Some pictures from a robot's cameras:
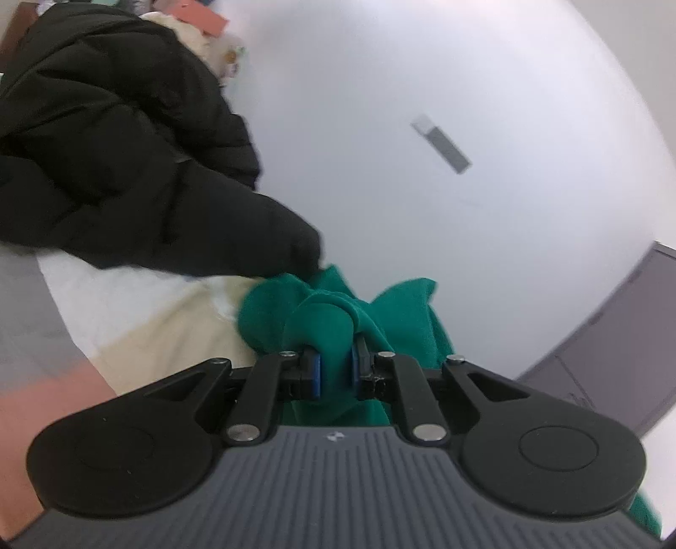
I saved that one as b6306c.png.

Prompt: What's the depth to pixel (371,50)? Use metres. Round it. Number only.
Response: 1.3

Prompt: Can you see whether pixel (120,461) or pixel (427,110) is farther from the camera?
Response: pixel (427,110)

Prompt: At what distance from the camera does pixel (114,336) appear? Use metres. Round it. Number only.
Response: 0.2

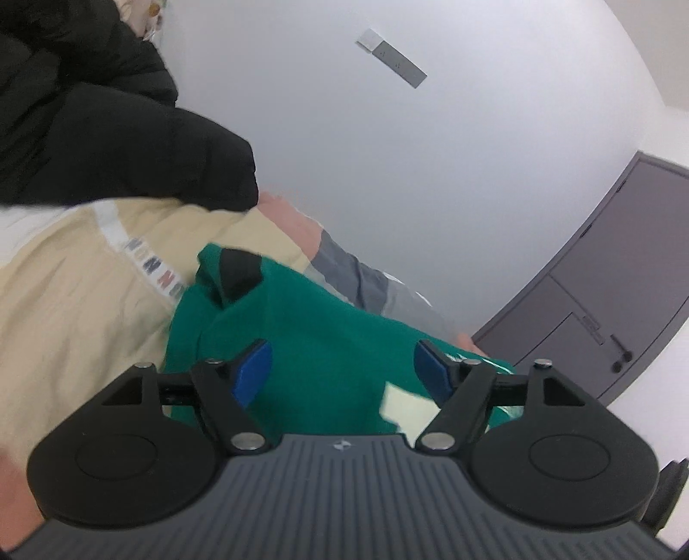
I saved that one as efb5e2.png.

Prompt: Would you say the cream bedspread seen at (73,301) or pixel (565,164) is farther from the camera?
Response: pixel (565,164)

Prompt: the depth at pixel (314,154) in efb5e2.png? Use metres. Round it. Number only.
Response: 1.5

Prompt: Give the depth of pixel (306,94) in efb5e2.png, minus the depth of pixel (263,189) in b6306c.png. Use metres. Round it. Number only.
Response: -0.3

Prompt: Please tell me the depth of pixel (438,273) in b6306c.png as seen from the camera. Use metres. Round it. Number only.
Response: 1.6

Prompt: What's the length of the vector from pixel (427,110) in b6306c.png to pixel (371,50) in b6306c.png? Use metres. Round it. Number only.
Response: 0.4

